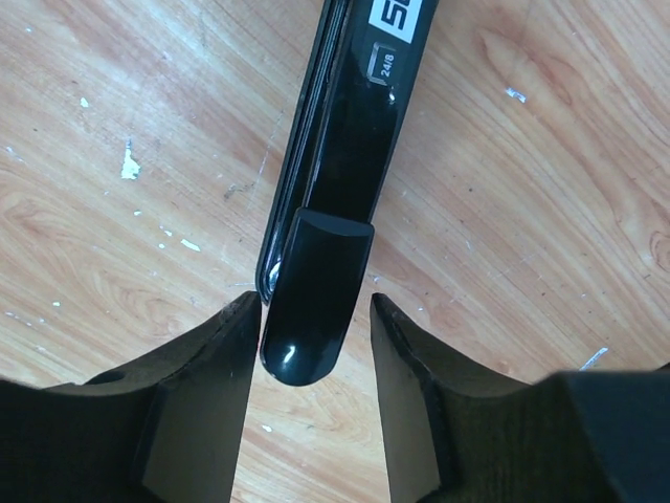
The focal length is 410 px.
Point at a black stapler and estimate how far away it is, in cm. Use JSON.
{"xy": [371, 41], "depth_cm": 11.2}
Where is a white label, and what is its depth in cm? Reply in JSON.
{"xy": [394, 16], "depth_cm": 11.1}
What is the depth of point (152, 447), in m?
0.060
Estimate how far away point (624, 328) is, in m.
0.213
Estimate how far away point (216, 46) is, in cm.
15.0
